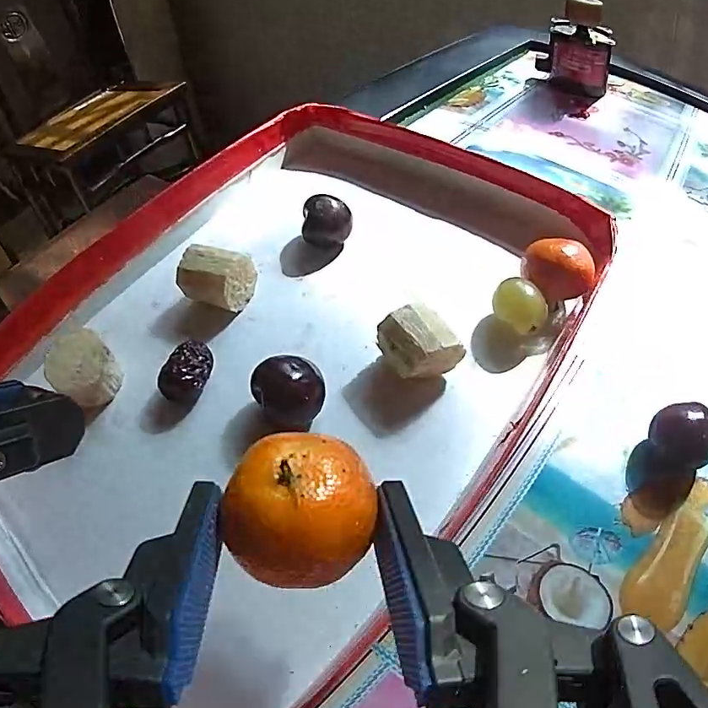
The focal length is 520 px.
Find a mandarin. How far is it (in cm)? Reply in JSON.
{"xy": [298, 506], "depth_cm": 10.2}
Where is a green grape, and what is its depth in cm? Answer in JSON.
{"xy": [518, 301], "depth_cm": 20.1}
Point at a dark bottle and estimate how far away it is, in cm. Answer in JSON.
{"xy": [579, 42], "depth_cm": 32.8}
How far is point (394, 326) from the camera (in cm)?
19.3
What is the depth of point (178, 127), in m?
1.294
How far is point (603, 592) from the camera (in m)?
0.144
